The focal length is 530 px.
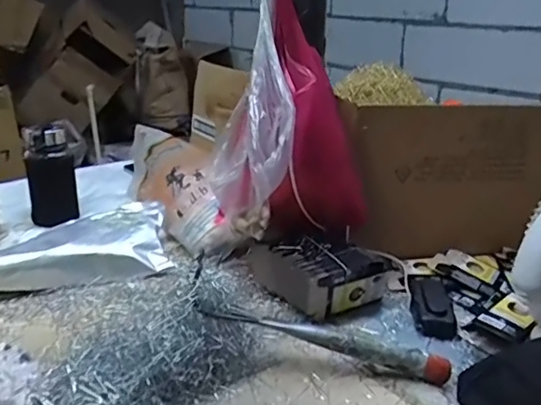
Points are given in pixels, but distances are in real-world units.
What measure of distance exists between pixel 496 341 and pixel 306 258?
0.820 feet

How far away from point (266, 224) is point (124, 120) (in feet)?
7.606

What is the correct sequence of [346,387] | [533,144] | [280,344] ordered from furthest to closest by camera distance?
[533,144] → [280,344] → [346,387]

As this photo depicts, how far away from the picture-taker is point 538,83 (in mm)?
1691

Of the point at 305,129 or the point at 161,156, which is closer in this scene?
the point at 305,129

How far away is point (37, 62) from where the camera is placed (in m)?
2.505

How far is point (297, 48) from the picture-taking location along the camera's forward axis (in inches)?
26.66

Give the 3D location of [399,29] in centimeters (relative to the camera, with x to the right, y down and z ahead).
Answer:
(52.1, -70.0, 212.6)

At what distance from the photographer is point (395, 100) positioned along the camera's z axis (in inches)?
46.29

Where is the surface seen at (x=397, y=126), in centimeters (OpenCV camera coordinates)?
(18.4, -11.0, 76.5)

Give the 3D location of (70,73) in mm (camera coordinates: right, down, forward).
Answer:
(-938, -604, 2453)

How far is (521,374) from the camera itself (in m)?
0.507

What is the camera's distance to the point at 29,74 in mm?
2523

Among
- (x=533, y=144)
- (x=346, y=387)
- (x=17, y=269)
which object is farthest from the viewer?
(x=533, y=144)

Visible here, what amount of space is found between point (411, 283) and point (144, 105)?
7.450 ft

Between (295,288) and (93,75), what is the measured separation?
211.1 cm

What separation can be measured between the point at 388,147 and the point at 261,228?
0.234 metres

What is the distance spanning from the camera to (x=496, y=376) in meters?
0.507

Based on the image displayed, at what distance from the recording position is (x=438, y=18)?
2.020 meters

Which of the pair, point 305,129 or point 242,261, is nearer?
point 305,129

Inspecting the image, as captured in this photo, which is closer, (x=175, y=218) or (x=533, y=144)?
(x=533, y=144)

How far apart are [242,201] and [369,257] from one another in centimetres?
20.6

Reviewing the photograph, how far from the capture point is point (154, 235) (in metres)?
0.832
